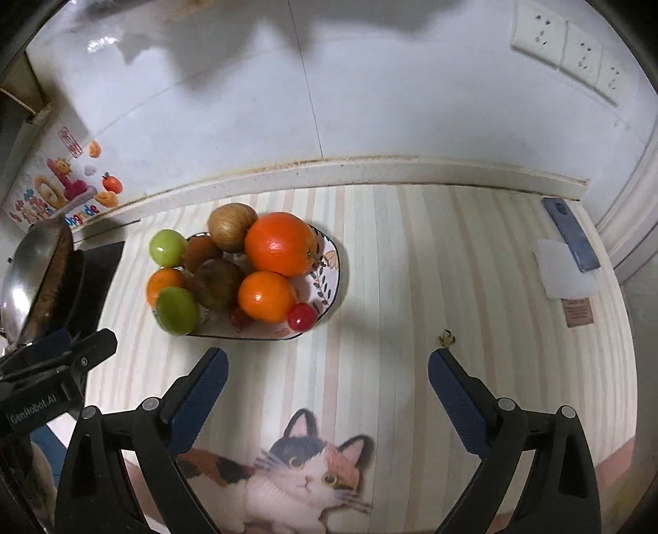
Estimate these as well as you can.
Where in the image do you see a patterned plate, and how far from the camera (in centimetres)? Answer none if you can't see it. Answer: <329, 267>, 29.1 cm
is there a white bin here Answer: no
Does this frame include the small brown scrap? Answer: yes
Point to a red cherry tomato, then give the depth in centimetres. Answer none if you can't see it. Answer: <301, 316>, 24.3 cm
